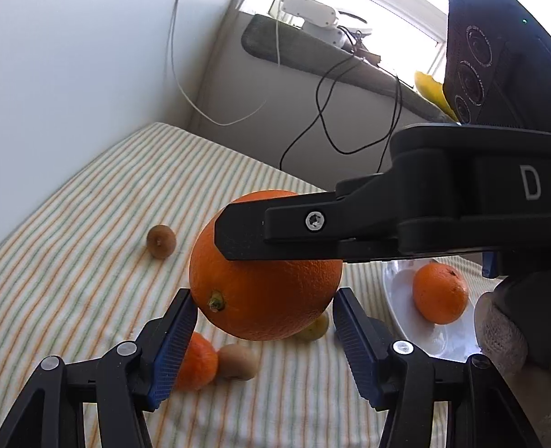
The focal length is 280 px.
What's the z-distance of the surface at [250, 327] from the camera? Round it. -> 10 cm.
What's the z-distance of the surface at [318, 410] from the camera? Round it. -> 17 cm.
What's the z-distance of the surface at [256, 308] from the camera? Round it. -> 10 cm.
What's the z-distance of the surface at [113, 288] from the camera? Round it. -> 18 cm.
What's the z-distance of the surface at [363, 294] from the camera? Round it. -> 29 cm.
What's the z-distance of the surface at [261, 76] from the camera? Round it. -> 49 cm.
